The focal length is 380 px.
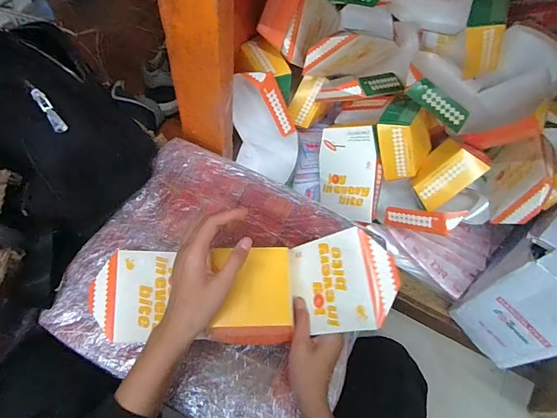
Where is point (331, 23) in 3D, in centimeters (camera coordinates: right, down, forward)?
(8.7, -31.1, 66.6)

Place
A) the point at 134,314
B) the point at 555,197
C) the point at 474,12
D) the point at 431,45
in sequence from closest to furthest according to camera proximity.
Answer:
1. the point at 134,314
2. the point at 474,12
3. the point at 555,197
4. the point at 431,45

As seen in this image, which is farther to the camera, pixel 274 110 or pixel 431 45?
pixel 431 45

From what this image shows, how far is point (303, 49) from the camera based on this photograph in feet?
1.974

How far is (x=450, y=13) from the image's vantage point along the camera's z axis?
26.23 inches

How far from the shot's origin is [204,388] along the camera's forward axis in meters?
0.452

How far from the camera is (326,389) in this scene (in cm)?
42.2

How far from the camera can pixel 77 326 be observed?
46.6 centimetres

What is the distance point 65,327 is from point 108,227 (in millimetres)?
140

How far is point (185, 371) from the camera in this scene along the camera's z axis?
45.6cm

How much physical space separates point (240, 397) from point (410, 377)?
0.991ft

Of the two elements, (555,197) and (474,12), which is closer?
(474,12)

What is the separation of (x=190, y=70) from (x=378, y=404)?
56.8 cm

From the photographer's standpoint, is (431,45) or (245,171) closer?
(245,171)

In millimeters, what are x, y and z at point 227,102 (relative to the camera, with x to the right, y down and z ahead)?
(-71, -146, 528)

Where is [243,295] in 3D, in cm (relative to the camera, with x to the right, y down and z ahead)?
(-4.1, 9.8, 42.8)

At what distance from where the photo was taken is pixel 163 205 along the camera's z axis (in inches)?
21.49

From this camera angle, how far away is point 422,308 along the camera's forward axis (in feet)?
2.513

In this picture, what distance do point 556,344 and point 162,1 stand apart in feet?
2.214

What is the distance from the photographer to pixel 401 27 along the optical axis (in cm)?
67.3

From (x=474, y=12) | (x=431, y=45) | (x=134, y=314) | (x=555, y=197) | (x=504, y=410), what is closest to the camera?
(x=134, y=314)

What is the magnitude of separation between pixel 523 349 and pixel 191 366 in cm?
50.4

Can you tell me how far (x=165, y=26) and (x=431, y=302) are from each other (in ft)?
2.072
